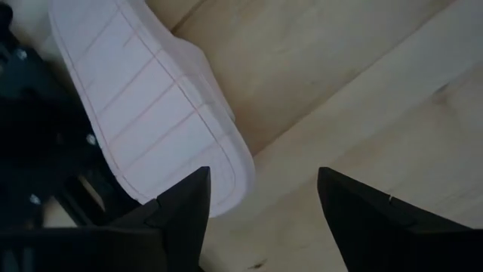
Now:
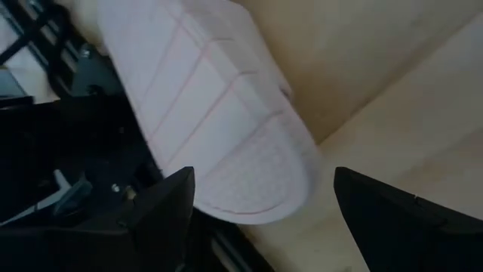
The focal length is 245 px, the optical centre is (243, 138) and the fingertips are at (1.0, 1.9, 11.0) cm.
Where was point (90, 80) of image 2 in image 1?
[24, 82]
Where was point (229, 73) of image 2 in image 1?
[196, 101]
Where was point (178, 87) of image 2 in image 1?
[146, 105]
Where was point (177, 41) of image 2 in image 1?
[150, 70]
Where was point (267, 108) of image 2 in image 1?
[222, 129]
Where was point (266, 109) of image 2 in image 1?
[221, 129]
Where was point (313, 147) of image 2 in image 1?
[252, 159]
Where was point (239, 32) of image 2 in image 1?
[201, 70]
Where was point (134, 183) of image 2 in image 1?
[63, 194]
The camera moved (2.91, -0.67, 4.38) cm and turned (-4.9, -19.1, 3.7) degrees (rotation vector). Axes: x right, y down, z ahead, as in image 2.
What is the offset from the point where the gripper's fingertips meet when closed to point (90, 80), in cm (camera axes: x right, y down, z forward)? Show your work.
Match in image 1: (24, 82)
Lens distortion: small
Without the rotation = (24, 82) rotated by (4.9, 19.1, -3.7) degrees = (135, 82)
Parallax in x = 135 − 90 = 45 px
Pixels from centre = 135 − 243 = -108 px
Depth = (focal length × move right − pixels from centre × move ahead) / parallax = (245 × 2.91 − (-108) × 4.38) / 45 = (712.95 − (-473.04)) / 45 = 1185.99 / 45 = 26.4 cm
Right of the camera ≈ -16.7 cm
Down from the camera ≈ -6.3 cm
Offset = (right, down, depth) − fingertips = (-16.7, -6.3, 26.4) − (1.0, 1.9, 11.0) = (-17.7, -8.2, 15.4) cm
Between the fingers? no
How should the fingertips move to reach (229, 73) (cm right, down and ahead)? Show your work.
Match in image 1: (196, 101)
Lens distortion: small
Without the rotation = (196, 101) rotated by (4.9, 19.1, -3.7) degrees = (275, 80)
Parallax in x = 275 − 229 = 46 px
Pixels from centre = 275 − 243 = 32 px
Depth = (focal length × move right − pixels from centre × move ahead) / parallax = (245 × 2.91 − 32 × 4.38) / 46 = (712.95 − 140.16) / 46 = 572.79 / 46 = 12.5 cm
Right of the camera = (x − centre x) × depth / focal length = (229 − 243) × 12.5 / 245 = -0.7 cm
Down from the camera = (y − centre y) × depth / focal length = (73 − 138) × 12.5 / 245 = -3.3 cm
Offset = (right, down, depth) − fingertips = (-0.7, -3.3, 12.5) − (1.0, 1.9, 11.0) = (-1.7, -5.2, 1.5) cm
Between the fingers? no
